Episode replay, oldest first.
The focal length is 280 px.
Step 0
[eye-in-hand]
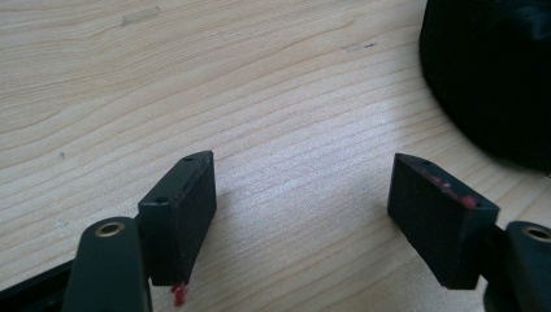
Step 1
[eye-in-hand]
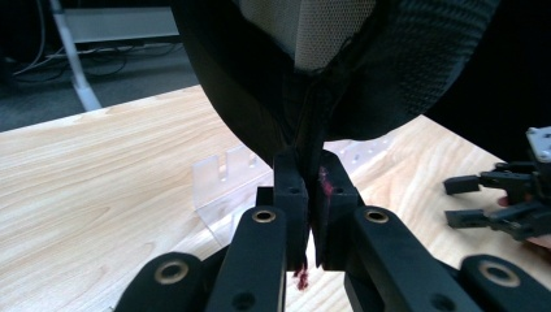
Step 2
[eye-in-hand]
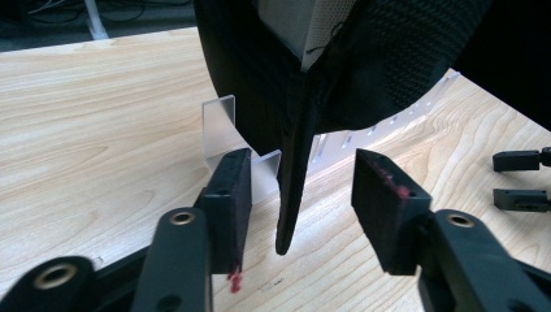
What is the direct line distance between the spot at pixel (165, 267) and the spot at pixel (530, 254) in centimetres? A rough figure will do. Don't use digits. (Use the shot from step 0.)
nine centimetres
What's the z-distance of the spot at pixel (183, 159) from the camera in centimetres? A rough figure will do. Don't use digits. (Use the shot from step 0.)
ten centimetres
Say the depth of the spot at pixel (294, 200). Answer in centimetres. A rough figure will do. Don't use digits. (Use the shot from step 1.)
eight centimetres
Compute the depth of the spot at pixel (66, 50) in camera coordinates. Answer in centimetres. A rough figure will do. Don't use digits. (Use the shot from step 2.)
thirty-six centimetres
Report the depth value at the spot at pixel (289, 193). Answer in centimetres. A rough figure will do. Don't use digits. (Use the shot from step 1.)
eight centimetres
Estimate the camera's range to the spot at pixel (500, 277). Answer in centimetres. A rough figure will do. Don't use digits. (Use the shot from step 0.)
seven centimetres
